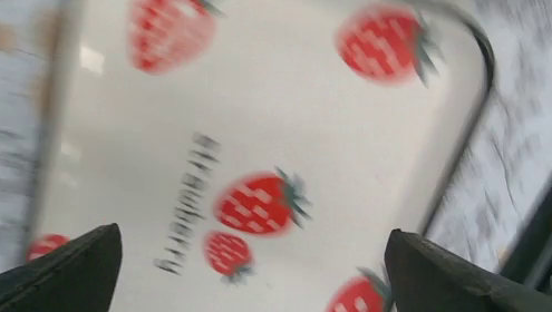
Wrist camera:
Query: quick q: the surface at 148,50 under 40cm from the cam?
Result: Yes
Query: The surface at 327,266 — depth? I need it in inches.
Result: 13.8
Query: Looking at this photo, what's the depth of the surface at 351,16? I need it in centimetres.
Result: 30.9
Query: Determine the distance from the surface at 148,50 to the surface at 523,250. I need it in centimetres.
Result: 29.8
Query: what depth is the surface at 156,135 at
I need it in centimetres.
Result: 32.6
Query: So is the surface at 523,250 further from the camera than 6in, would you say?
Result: Yes
